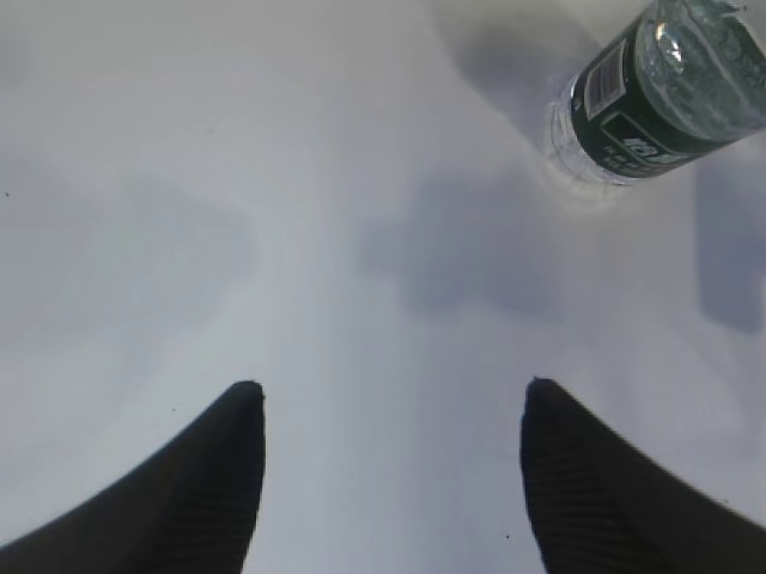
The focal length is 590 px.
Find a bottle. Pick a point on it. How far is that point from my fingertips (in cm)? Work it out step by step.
Where the fingertips would meet: at (394, 422), depth ≈ 12.0 cm
Bottle: at (674, 90), depth ≈ 19.7 cm
Forward = object depth − fingertip depth = 19.7 − 12.0 = 7.7 cm
Right of the fingertips ≈ 9.4 cm
Down from the fingertips ≈ -9.1 cm
Straight-line distance = √(forward² + right² + down²) = √(7.7² + 9.4² + (-9.1)²) = 15.2 cm
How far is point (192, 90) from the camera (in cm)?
26.9
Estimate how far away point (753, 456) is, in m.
0.284
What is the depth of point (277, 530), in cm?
25.7
